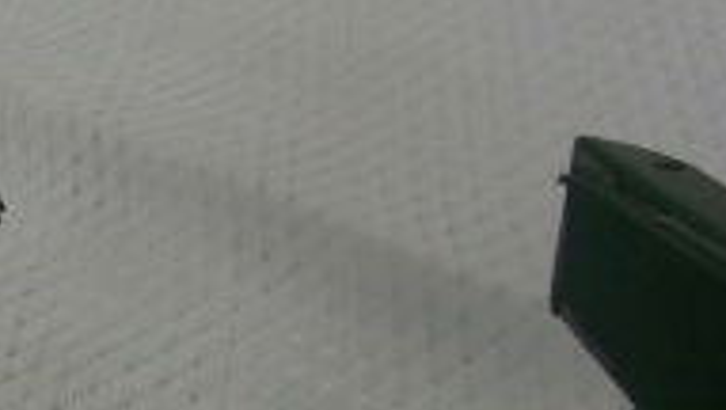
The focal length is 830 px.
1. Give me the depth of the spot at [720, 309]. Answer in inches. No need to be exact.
3 in
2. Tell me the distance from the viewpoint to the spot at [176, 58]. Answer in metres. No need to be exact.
0.22 m
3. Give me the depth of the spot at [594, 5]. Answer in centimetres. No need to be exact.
23 cm
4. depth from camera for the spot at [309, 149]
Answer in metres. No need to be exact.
0.20 m
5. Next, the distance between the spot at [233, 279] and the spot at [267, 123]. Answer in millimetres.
43 mm
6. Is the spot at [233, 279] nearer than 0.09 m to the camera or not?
No
